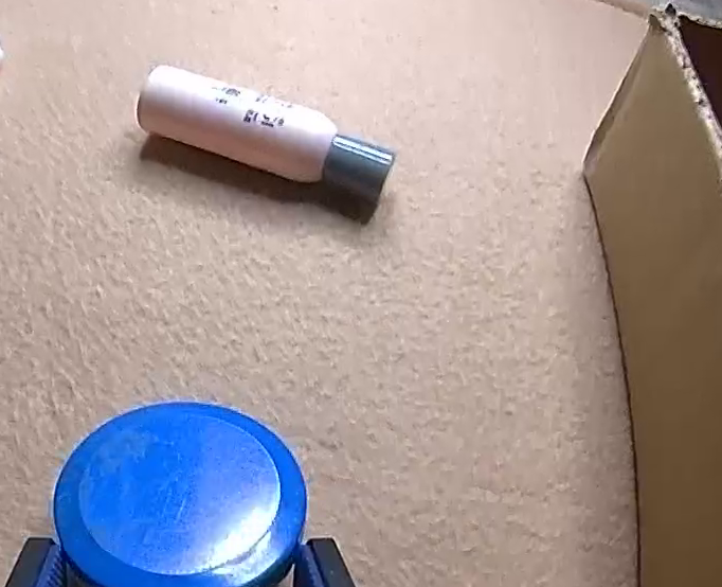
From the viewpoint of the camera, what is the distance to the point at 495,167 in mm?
197

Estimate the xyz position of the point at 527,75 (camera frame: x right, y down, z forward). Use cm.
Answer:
(6.3, -7.8, 22.3)

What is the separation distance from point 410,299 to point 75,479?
0.095 meters

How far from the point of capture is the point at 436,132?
201mm

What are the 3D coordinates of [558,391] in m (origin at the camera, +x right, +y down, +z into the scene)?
(0.052, 0.023, 0.163)

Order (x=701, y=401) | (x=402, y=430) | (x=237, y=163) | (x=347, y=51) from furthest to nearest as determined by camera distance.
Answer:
(x=347, y=51)
(x=237, y=163)
(x=402, y=430)
(x=701, y=401)

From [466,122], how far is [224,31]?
0.087 m

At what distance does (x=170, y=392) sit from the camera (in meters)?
0.147

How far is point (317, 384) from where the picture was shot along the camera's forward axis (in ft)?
0.505

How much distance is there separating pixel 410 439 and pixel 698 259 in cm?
7.9

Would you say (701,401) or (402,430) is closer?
(701,401)

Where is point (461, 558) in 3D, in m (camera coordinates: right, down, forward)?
(0.025, 0.058, 0.139)

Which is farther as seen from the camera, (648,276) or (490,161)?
(490,161)

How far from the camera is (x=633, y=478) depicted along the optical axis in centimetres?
15.6

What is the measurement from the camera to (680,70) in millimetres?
137

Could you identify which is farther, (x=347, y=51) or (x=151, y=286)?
(x=347, y=51)

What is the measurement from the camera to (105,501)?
0.343 ft

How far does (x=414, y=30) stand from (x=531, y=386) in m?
0.135

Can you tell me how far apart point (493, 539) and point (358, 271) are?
7.5cm

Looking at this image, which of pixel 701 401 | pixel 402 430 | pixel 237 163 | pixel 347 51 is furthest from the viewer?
pixel 347 51

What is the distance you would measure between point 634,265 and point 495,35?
0.112 m

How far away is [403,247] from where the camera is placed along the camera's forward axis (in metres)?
0.177

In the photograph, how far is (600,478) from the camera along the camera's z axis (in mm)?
154
